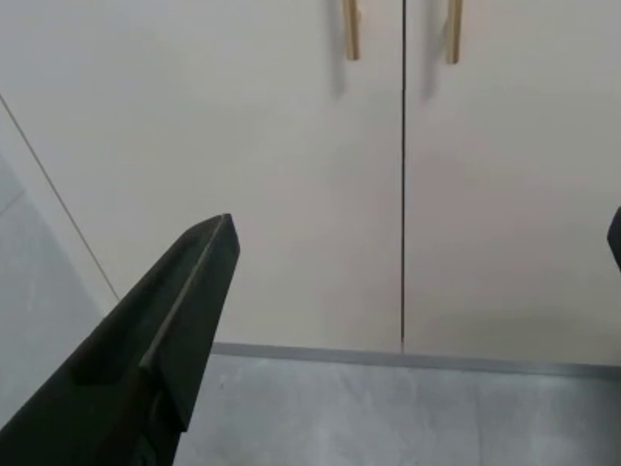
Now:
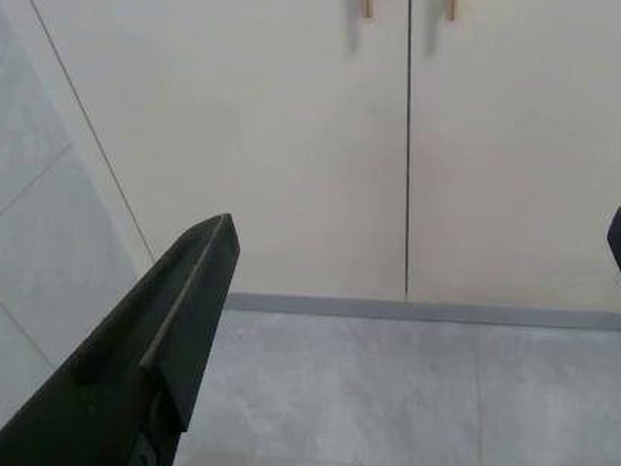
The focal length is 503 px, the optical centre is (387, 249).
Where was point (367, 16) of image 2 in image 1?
[354, 58]
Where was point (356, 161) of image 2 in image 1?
[345, 214]
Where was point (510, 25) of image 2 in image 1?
[522, 69]
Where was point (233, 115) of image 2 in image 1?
[202, 163]
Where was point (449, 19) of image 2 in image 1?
[451, 62]
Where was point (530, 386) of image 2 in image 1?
[538, 445]
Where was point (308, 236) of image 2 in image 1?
[293, 288]
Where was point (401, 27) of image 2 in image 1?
[394, 70]
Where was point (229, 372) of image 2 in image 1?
[210, 427]
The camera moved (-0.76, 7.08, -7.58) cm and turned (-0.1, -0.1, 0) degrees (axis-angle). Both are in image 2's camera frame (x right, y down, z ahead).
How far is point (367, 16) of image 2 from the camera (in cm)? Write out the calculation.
Match in image 1: (354, 58)
Lens distortion: small
Without the rotation = (354, 58) rotated by (0.1, 0.1, 0) degrees = (355, 57)
Parallax in y = 57 - 16 = 41 px
Pixels from centre = 57 - 249 = -192 px
Depth = (focal length * move down - pixels from centre * move ahead) / parallax = (503 * 7.08 - (-192) * (-7.58)) / 41 = (3561.24 - 1455.36) / 41 = 2105.88 / 41 = 51.4 cm
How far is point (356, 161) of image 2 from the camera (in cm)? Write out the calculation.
Match in image 1: (345, 214)
Lens distortion: small
Without the rotation = (345, 214) rotated by (0.1, 0.1, 0) degrees = (346, 213)
Parallax in y = 213 - 161 = 52 px
Pixels from centre = 213 - 249 = -36 px
Depth = (focal length * move down - pixels from centre * move ahead) / parallax = (503 * 7.08 - (-36) * (-7.58)) / 52 = (3561.24 - 272.88) / 52 = 3288.36 / 52 = 63.2 cm
